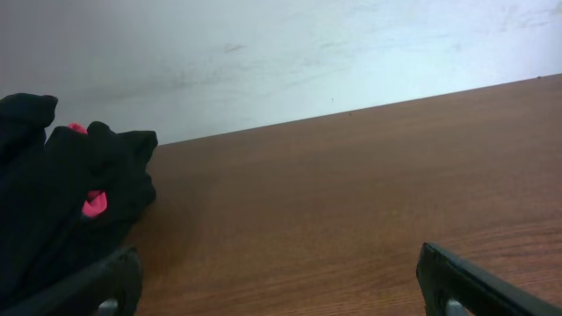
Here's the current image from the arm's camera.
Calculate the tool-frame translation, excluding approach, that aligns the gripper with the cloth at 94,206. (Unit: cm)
Left by 19.8cm and down by 10.5cm.

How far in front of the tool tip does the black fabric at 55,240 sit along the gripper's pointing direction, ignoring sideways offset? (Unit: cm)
11.5cm.

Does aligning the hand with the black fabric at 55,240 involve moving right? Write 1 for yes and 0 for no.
0

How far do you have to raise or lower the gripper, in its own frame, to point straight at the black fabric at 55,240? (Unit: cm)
Down by 9.8cm.

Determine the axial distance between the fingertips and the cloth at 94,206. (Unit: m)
0.175m.

